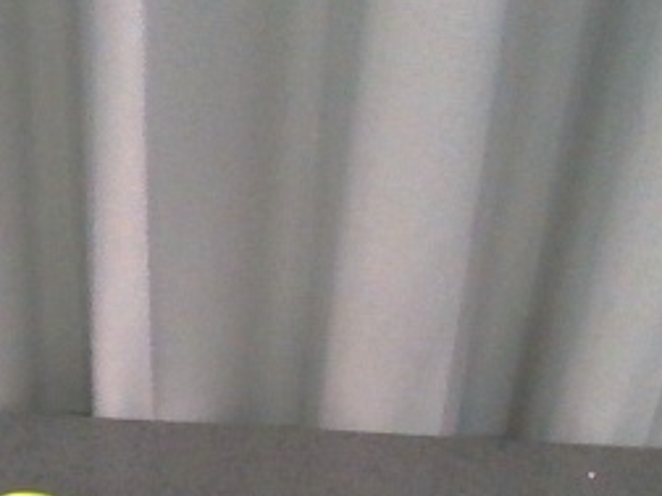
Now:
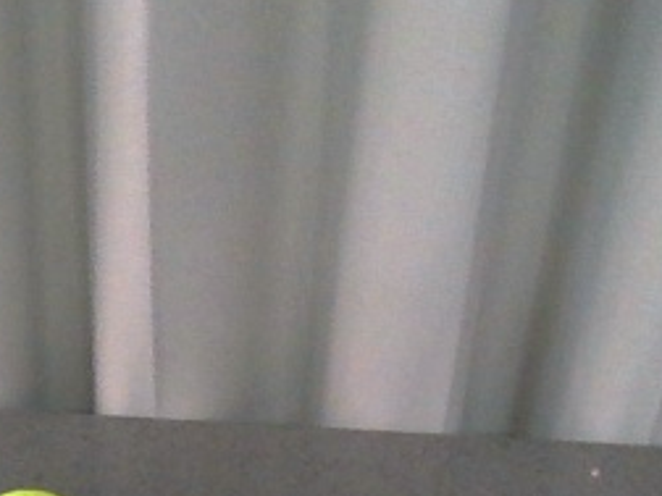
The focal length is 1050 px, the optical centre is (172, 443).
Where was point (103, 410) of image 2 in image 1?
[101, 413]
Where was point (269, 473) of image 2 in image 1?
[266, 475]
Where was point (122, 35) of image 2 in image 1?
[119, 38]
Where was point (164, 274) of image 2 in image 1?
[161, 276]
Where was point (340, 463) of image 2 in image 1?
[337, 465]
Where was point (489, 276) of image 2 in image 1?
[486, 279]
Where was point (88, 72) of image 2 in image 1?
[85, 75]
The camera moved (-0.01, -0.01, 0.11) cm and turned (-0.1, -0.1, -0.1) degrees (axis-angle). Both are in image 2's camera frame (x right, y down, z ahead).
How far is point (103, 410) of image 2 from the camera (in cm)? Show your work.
Same point in image 1: (101, 413)
Lens distortion: small
Without the rotation = (101, 413) rotated by (0.1, 0.1, 0.1) degrees = (103, 411)
Parallax in y = 411 - 410 = 1 px, too small to triangulate
Depth ~ 74.3 cm
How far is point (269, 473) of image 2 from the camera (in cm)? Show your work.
Same point in image 1: (266, 475)
Lens distortion: small
Without the rotation = (266, 475) rotated by (0.1, 0.1, 0.1) degrees = (268, 473)
Parallax in x = 268 - 269 = -1 px, too small to triangulate
Depth ~ 66.2 cm
